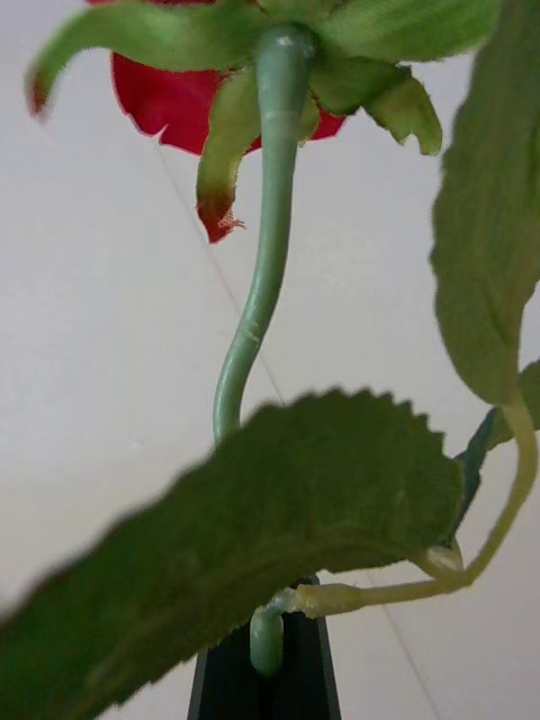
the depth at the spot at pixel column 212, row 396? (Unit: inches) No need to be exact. around 11 in
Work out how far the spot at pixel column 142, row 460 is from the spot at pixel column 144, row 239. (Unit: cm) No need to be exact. around 13 cm
